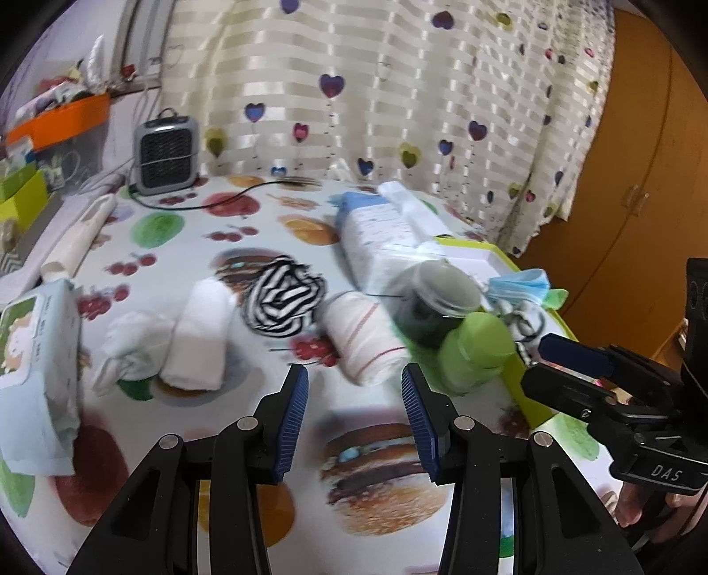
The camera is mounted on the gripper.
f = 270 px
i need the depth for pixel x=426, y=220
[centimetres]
27.5cm from the camera.

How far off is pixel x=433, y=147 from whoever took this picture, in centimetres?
Estimated at 62.8cm.

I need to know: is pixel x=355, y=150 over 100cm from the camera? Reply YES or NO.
NO

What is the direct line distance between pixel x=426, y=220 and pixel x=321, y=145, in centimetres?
Approximately 45.7cm.

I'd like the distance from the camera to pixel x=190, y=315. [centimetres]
Close to 18.7cm.

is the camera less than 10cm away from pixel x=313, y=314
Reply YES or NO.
NO

